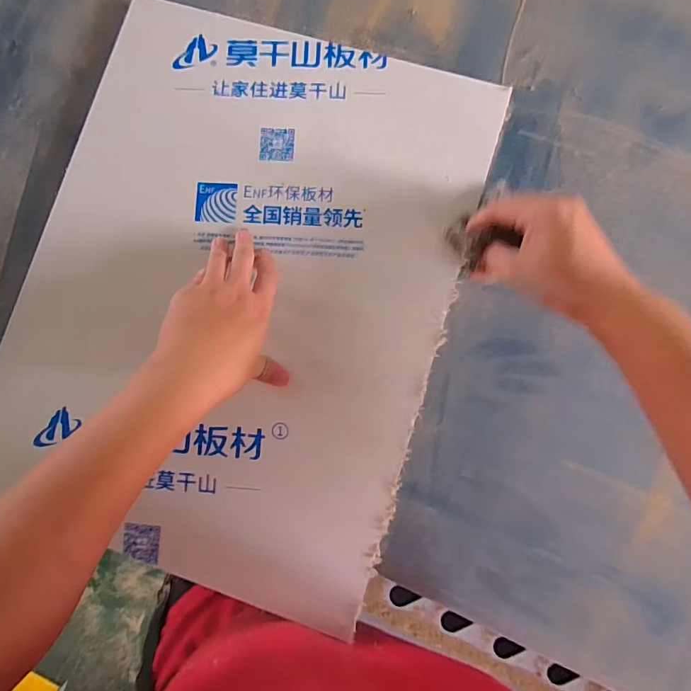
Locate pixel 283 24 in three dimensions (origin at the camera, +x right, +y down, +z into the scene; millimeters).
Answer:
(-68, -348, 443)

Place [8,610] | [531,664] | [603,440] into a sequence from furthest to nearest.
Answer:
[531,664]
[603,440]
[8,610]

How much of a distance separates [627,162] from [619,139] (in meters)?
0.025

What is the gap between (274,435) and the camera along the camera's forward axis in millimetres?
418

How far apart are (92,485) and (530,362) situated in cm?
38.3

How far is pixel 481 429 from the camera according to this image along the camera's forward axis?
0.451 meters

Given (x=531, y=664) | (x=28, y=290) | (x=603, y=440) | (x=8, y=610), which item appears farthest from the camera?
(x=531, y=664)

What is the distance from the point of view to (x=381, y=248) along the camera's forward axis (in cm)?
42.7

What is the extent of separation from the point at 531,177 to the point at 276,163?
10.00 inches

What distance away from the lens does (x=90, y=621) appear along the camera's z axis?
131.5cm

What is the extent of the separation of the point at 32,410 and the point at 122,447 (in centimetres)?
22.9

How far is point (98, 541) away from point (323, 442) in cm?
20.6

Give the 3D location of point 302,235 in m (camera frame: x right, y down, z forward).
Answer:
(-0.045, -0.109, 0.422)

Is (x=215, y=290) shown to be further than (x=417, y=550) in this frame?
No

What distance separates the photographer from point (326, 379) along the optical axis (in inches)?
16.76

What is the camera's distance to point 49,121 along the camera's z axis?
0.413m

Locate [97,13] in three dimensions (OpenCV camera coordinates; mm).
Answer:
(-272, -365, 418)

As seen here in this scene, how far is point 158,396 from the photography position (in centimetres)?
28.2

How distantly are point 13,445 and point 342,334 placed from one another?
34.7 centimetres

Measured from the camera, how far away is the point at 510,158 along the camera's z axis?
1.512 feet

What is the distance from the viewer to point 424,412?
44.9 centimetres

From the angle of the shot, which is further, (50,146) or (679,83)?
(679,83)

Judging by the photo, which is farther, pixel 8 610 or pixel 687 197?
pixel 687 197
